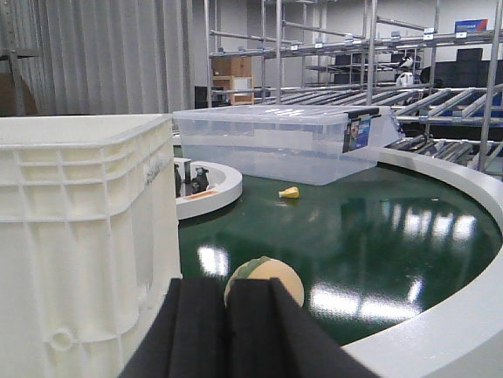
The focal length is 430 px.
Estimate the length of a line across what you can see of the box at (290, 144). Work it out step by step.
Physical size: about 63.1 cm
Endpoints: (182, 142), (383, 146)
Apparent size = sqrt((383 - 182)^2 + (146 - 142)^2) = 201 px
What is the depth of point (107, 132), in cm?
55.5
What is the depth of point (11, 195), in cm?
30.0
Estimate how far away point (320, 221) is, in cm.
81.5
